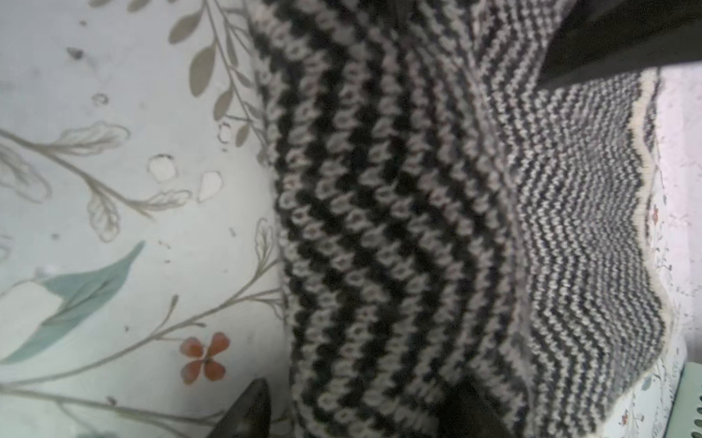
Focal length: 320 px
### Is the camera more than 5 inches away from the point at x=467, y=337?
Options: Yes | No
No

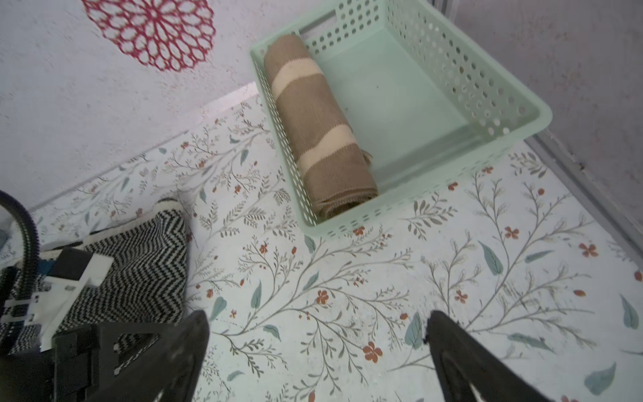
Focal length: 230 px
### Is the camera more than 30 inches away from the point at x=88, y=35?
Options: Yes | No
No

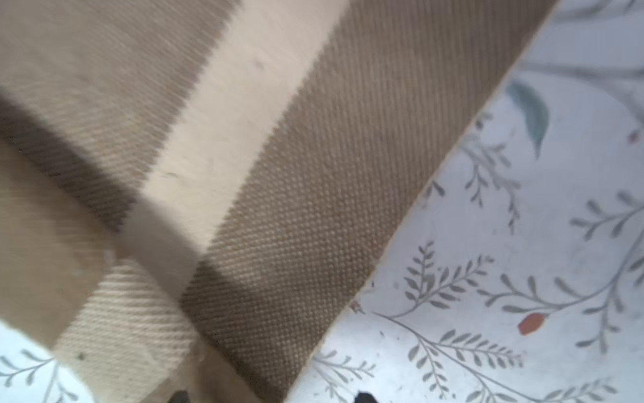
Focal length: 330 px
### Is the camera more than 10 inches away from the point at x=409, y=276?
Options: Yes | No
No

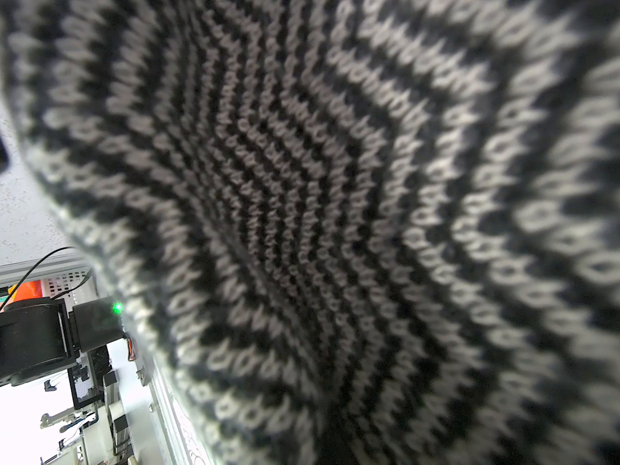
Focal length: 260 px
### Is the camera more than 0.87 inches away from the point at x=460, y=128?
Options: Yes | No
Yes

